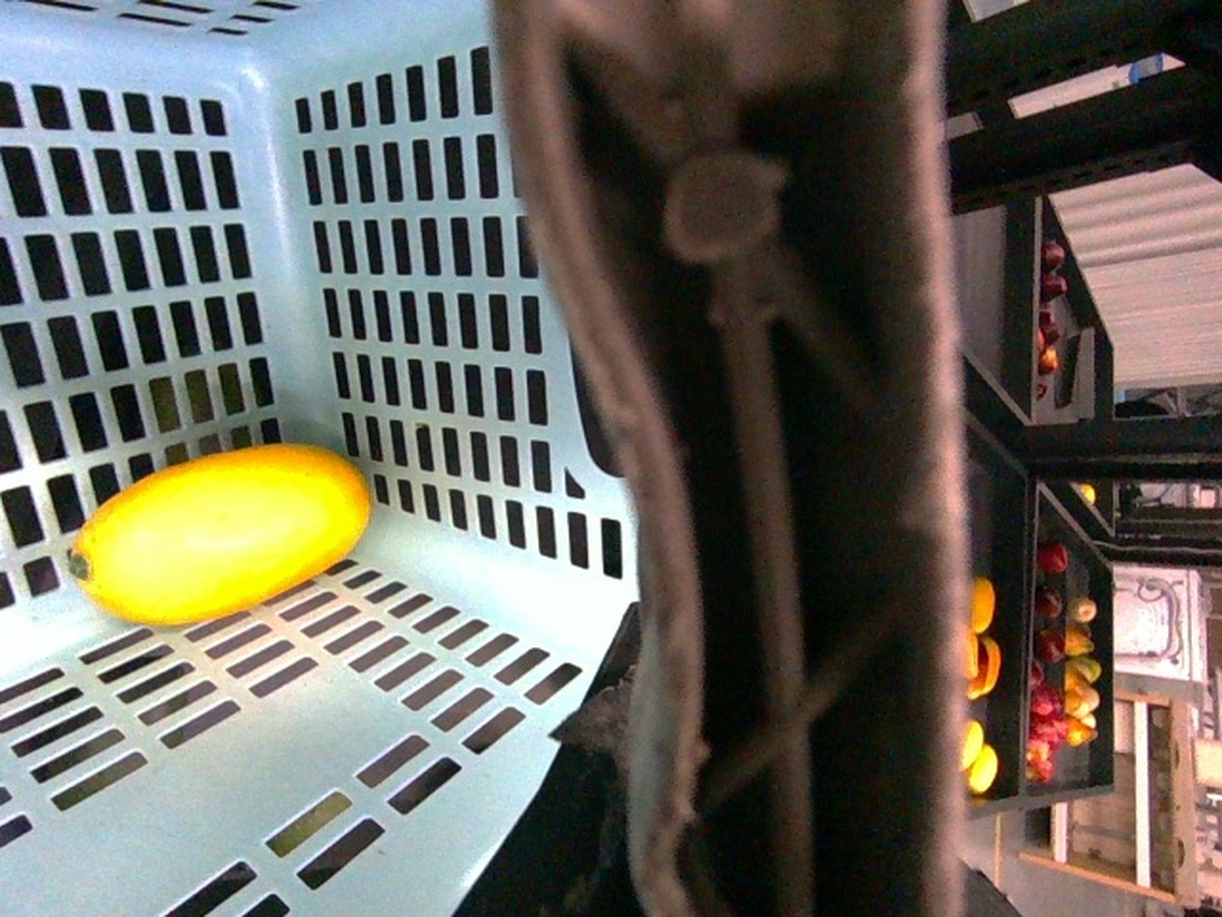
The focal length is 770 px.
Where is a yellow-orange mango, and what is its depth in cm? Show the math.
Location: (220, 532)
Endpoints: (196, 459), (246, 608)
Apparent span = sqrt((246 - 196)**2 + (608 - 459)**2) = 157 px
Actual span ~ 5.9 cm
Depth = focal length * actual span / apparent span = 770 * 5.9 / 157 = 28.9 cm
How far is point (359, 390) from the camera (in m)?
0.323
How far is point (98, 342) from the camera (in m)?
0.268
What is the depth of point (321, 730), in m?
0.242
